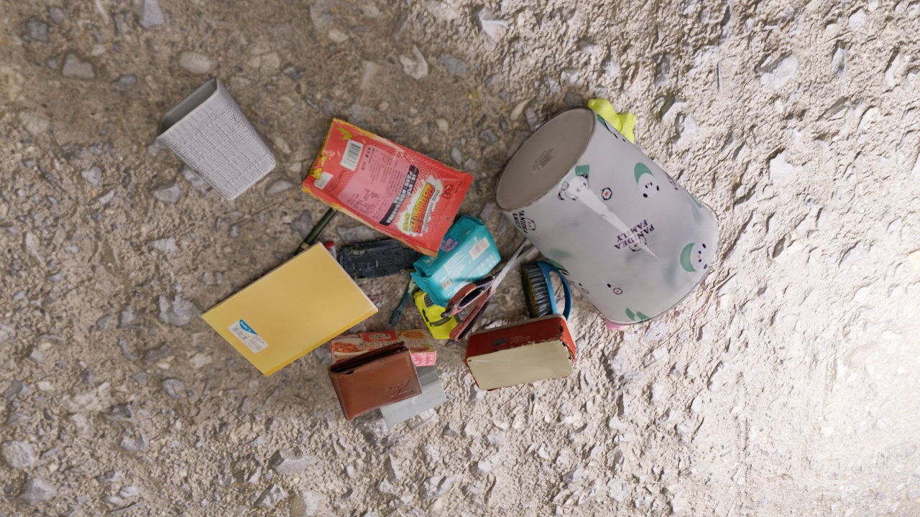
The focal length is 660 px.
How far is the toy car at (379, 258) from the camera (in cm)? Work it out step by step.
Opposite edges: (339, 264), (418, 252)
Real size ≈ 11.6 cm
Apparent size = √((418 − 339)² + (264 − 252)²) = 80 px
Depth = focal length × real size / apparent size = 660 × 11.6 / 80 = 95.7 cm
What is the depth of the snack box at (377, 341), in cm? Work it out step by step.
Opposite edges: (329, 347), (434, 347)
Real size ≈ 16.0 cm
Apparent size = 434 − 329 = 105 px
Depth = focal length × real size / apparent size = 660 × 16.0 / 105 = 100.6 cm
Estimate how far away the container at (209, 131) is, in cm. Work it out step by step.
Opposite edges: (181, 100), (248, 188)
Real size ≈ 13.5 cm
Apparent size = √((248 − 181)² + (188 − 100)²) = 111 px
Depth = focal length × real size / apparent size = 660 × 13.5 / 111 = 80.3 cm
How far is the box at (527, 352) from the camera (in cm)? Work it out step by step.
Opposite edges: (466, 364), (574, 342)
Real size ≈ 17.6 cm
Apparent size = √((574 − 466)² + (364 − 342)²) = 110 px
Depth = focal length × real size / apparent size = 660 × 17.6 / 110 = 105.6 cm
